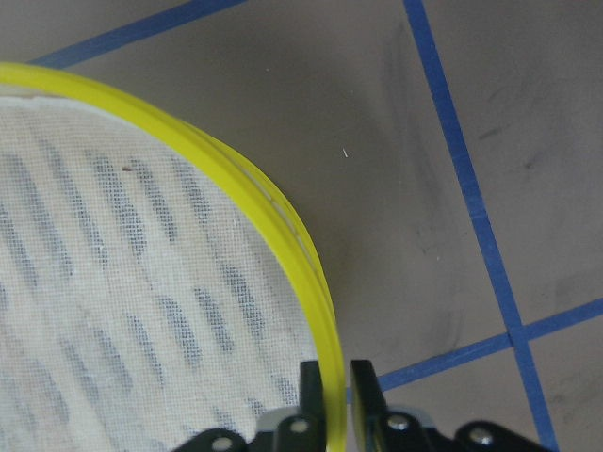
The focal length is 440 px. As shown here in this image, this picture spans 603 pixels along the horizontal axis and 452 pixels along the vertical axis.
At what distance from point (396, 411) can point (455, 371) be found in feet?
0.525

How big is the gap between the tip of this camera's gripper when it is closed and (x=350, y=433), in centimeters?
9.6

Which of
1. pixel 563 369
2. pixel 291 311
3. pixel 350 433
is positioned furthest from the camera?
pixel 563 369

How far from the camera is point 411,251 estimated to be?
0.253m

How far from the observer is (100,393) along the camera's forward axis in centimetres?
17.2

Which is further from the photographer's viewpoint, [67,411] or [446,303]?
[446,303]

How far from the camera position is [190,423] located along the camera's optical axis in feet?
0.550

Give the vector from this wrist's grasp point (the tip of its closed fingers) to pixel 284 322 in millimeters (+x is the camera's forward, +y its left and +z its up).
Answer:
(5, 20, 23)

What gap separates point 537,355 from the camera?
26.1cm

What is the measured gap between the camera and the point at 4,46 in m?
0.237

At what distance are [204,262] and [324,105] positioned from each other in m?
0.123

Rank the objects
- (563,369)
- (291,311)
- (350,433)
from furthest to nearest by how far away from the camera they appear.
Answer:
(563,369), (350,433), (291,311)

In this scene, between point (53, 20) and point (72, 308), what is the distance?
0.166 metres

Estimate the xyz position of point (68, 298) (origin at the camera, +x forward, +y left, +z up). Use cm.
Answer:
(16.8, 9.2, -2.9)

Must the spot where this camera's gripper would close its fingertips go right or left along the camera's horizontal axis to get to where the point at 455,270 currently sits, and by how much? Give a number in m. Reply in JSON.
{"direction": "right", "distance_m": 0.076}

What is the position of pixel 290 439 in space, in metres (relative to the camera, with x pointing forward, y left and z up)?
(0.107, 0.004, -0.053)

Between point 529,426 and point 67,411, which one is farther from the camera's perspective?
point 529,426

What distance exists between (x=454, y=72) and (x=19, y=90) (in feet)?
0.680

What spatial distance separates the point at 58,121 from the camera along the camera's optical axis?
0.149 metres

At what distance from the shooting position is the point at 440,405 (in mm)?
263

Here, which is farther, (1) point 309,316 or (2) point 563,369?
(2) point 563,369

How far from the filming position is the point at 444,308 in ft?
0.843

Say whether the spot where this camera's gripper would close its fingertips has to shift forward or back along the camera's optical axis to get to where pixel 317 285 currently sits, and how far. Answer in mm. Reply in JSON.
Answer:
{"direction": "back", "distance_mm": 41}

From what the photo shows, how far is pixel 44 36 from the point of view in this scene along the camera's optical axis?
237 mm

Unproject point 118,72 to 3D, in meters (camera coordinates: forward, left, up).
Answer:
(0.240, 0.104, 0.083)

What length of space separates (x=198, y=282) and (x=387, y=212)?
0.125 meters
